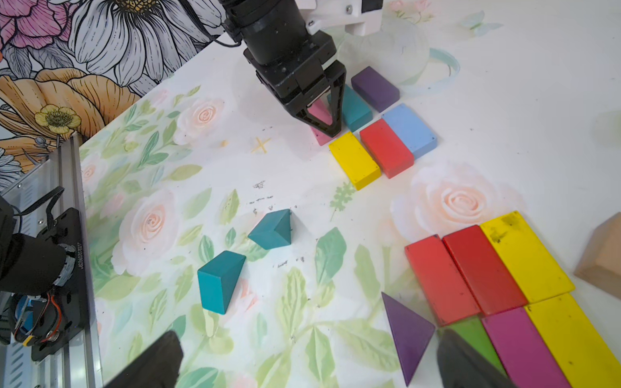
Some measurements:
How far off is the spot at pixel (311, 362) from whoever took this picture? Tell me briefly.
Depth: 226 mm.
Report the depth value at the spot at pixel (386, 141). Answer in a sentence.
It's roughly 280 mm from the lens.
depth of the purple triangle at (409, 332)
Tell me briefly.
Somewhere near 188 mm.
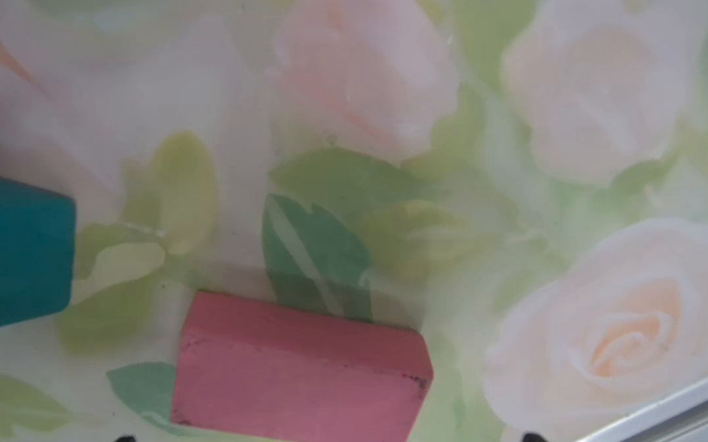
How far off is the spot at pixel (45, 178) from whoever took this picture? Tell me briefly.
Depth: 94 mm.
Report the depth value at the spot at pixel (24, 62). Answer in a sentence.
It's roughly 85 mm from the lens.
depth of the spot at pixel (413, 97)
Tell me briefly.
Somewhere near 95 mm.
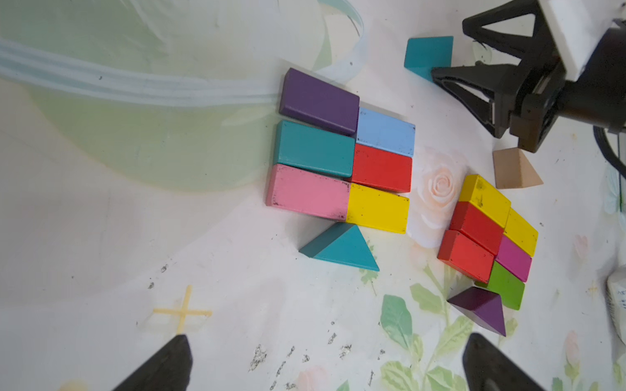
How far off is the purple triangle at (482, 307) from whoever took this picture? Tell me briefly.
Depth: 249 mm.
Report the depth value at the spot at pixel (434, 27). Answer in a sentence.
It's roughly 280 mm from the lens.
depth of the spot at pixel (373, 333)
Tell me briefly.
Somewhere near 235 mm.
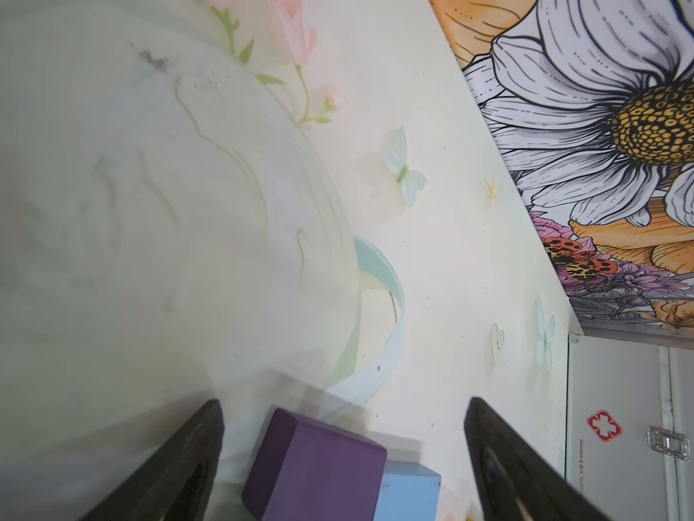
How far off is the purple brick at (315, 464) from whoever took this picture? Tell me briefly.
Depth: 109 mm.
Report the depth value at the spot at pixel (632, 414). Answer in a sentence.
It's roughly 437 mm from the lens.
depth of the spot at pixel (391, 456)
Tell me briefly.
Somewhere near 165 mm.
